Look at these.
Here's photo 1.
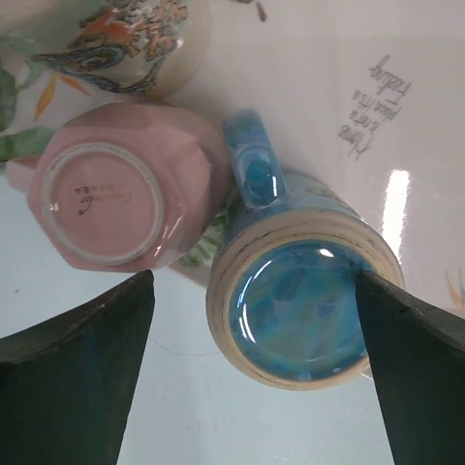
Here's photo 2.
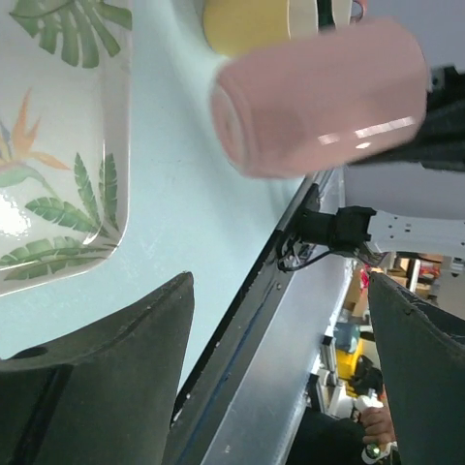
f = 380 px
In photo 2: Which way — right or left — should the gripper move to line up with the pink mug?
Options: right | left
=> right
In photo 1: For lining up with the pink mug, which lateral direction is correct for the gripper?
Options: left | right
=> left
